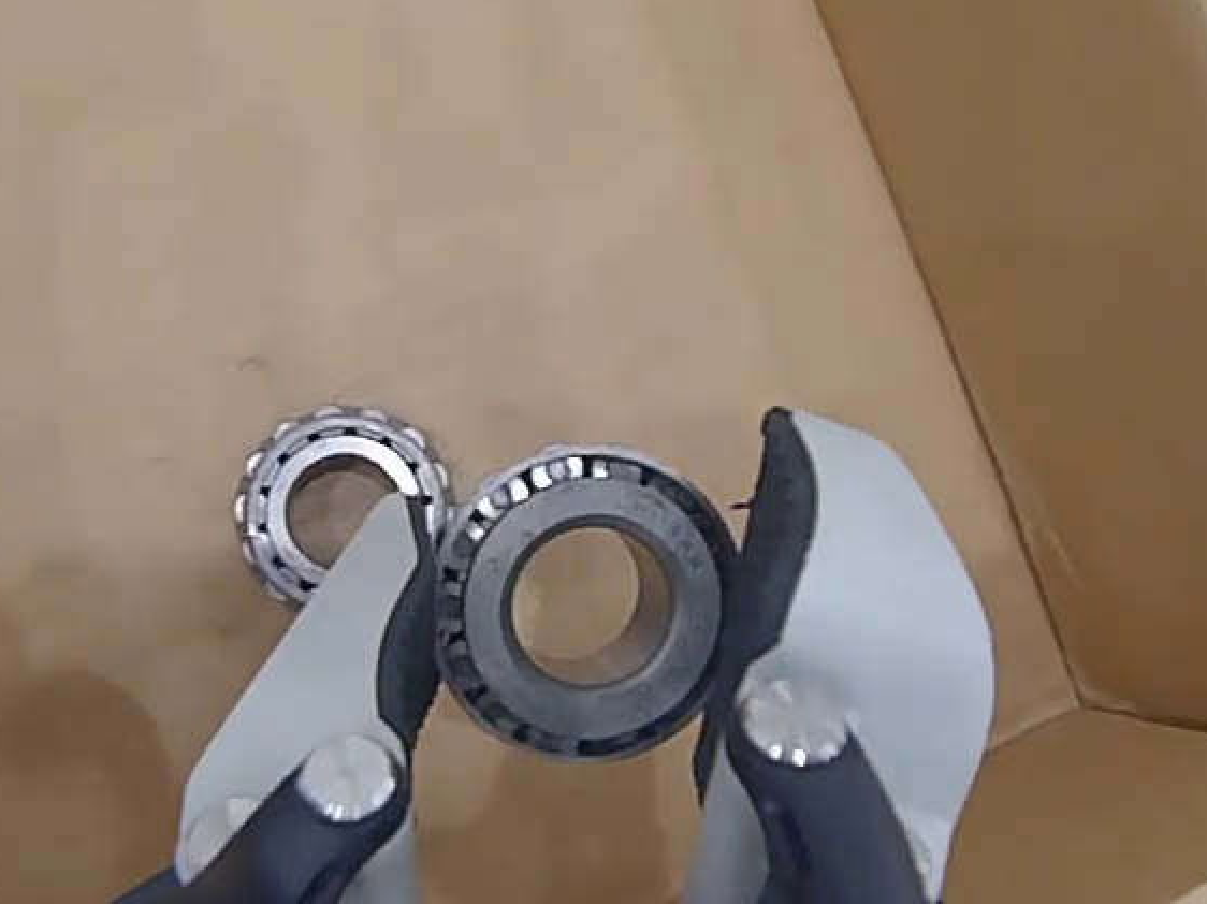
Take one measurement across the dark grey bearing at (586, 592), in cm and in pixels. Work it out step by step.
Physical size ~ 3.7 cm
Edges: (586, 449), (586, 761)
Size in pixels = 761 - 449 = 312 px
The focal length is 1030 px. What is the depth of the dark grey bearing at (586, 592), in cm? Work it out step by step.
Depth = focal length * physical size / size in pixels = 1030 * 3.7 / 312 = 12.2 cm
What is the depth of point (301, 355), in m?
0.179
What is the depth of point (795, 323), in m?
0.189
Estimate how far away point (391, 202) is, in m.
0.182
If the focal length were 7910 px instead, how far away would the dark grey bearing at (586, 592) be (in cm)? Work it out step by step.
Depth = focal length * physical size / size in pixels = 7910 * 3.7 / 312 = 93.8 cm
